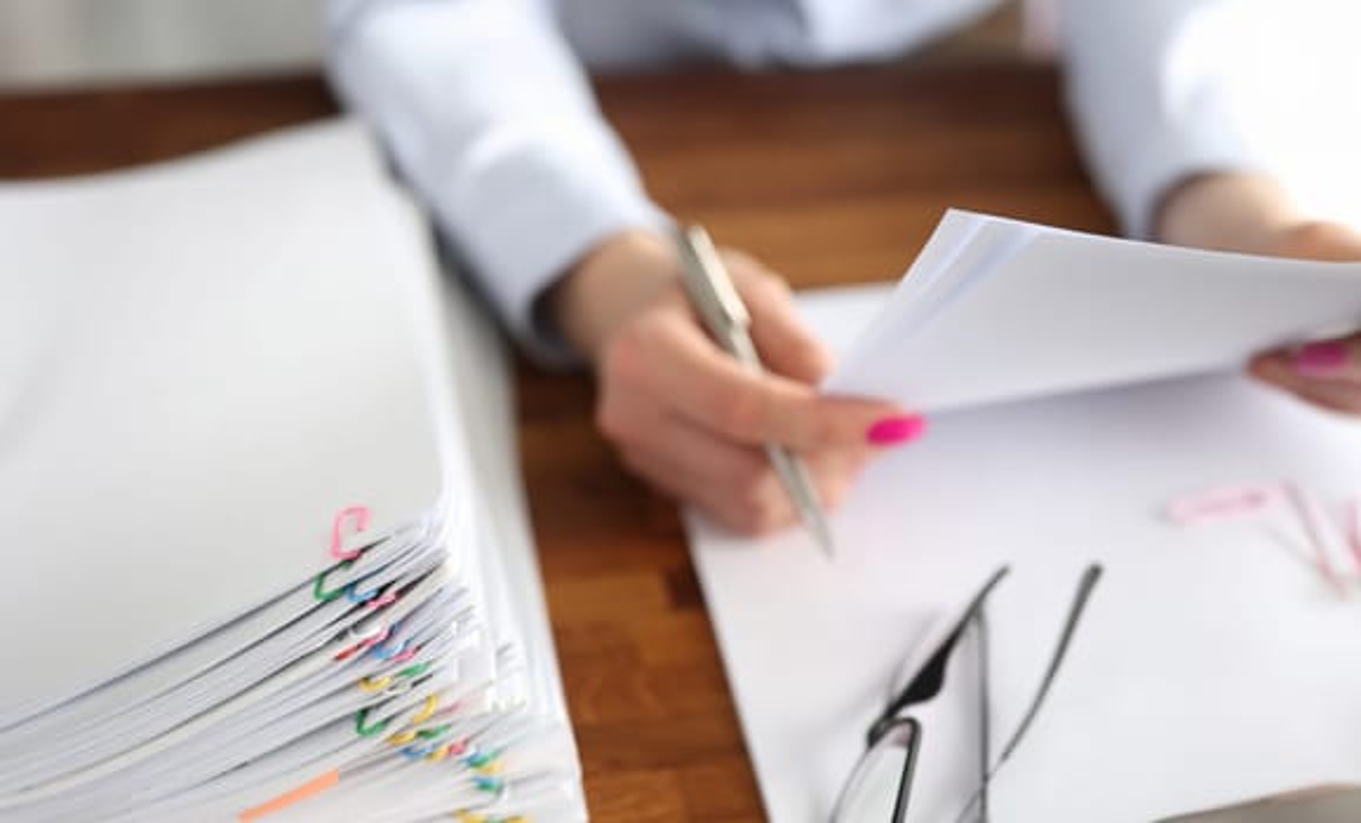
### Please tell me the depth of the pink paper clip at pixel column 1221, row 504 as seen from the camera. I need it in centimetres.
Maybe 65.3 cm.

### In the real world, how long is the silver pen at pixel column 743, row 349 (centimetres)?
11.1 cm or so.

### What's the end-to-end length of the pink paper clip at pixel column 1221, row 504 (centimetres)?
Best guess, 3.4 cm.

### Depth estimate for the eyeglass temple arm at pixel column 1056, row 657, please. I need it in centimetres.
The depth is 60.3 cm.

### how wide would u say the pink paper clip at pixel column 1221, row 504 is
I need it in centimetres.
About 0.8 cm, judging by the image.

